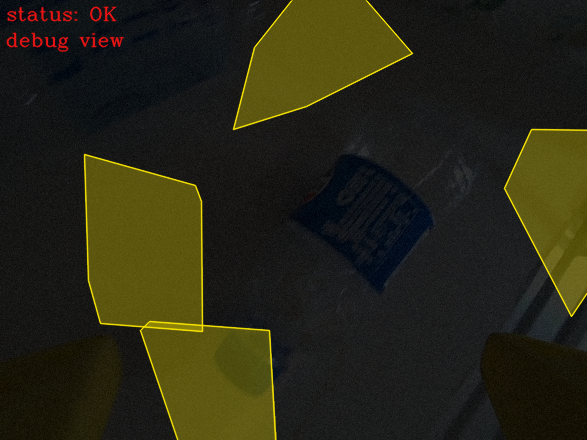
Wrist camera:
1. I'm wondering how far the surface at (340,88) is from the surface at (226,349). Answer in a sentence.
The straight-line distance between the surface at (226,349) and the surface at (340,88) is 0.16 metres.
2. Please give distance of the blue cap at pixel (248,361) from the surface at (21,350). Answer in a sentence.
The surface at (21,350) lies at a distance from the blue cap at pixel (248,361) of about 0.11 metres.
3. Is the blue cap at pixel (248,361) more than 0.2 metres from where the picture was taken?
No.
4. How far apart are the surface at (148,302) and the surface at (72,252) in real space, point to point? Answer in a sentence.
distance from the surface at (148,302) to the surface at (72,252) is roughly 0.04 metres
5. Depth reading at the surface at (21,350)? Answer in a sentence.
From the viewpoint of this photo, the surface at (21,350) is 0.16 metres away.
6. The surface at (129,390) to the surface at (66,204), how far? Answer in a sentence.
Between the surface at (129,390) and the surface at (66,204), the distance is 0.09 metres.
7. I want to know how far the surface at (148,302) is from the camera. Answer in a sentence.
The distance between the lens and the surface at (148,302) is 0.18 metres.
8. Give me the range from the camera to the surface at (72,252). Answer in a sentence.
Seen from the camera, the surface at (72,252) lies at a depth of 0.17 metres.
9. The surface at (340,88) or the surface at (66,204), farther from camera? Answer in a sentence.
Of the pair the surface at (340,88) and the surface at (66,204), the one farther out is the surface at (340,88).
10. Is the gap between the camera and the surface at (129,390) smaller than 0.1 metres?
No.
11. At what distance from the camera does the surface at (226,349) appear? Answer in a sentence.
From the lens, the surface at (226,349) is about 0.16 metres away.
